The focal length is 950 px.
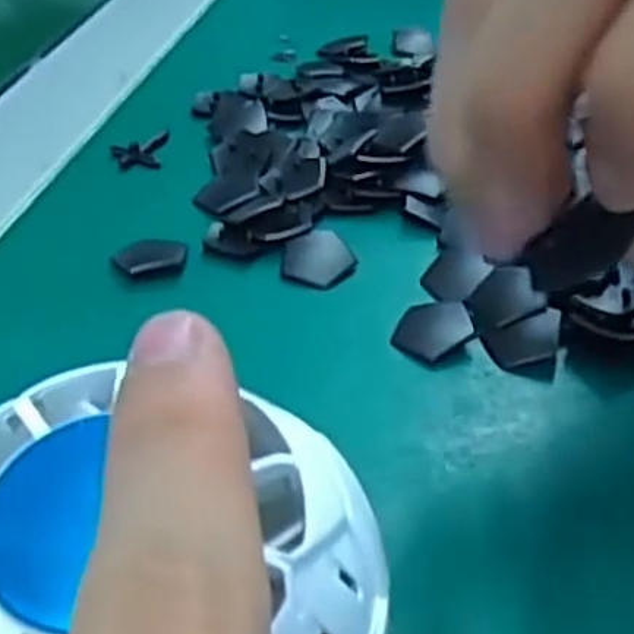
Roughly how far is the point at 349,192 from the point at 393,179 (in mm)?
13

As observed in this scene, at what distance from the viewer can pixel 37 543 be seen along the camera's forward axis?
4.31 inches

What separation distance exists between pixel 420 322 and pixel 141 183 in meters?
0.102

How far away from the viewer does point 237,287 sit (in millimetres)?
242

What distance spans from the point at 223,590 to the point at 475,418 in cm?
12.6

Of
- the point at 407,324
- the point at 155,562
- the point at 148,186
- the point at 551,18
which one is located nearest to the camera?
the point at 155,562

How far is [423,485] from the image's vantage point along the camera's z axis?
0.641 feet

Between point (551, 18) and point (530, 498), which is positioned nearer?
point (551, 18)

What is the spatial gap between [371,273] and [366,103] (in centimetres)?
8.4

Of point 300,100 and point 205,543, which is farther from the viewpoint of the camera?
point 300,100

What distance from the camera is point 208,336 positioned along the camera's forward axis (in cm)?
11.7

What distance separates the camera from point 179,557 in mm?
88

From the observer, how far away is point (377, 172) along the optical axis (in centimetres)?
26.7

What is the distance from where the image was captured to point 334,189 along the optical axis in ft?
0.881

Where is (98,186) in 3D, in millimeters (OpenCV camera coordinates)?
(-63, -38, 280)

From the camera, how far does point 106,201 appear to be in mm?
273

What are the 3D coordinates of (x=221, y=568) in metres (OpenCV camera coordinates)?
(-0.009, 0.024, 0.089)

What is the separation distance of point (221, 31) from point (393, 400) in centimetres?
19.8

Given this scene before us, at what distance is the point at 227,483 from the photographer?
0.098 m

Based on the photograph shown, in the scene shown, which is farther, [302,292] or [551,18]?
[302,292]

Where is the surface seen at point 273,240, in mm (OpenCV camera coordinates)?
(-11, -20, 249)

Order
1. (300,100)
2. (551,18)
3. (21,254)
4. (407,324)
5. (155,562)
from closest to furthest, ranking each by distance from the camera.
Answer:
(155,562) → (551,18) → (407,324) → (21,254) → (300,100)
